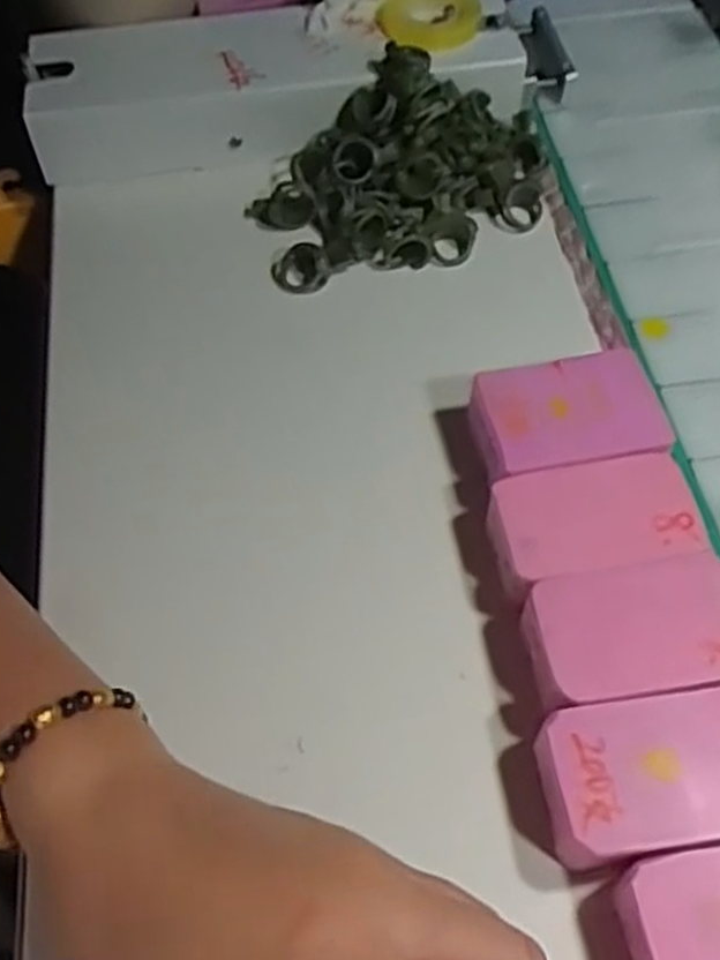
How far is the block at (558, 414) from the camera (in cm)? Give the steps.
Endpoints: (472, 435), (659, 400)
Real span ≈ 7.6 cm
Apparent span = √((659 - 472)² + (435 - 400)²) = 190 px
Focal length ≈ 920 px
Depth = focal length × real span / apparent span = 920 × 7.6 / 190 = 36.8 cm
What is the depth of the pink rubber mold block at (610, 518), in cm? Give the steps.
Endpoints: (493, 547), (691, 490)
Real span ≈ 7.7 cm
Apparent span = √((691 - 493)² + (547 - 490)²) = 206 px
Depth = focal length × real span / apparent span = 920 × 7.7 / 206 = 34.4 cm
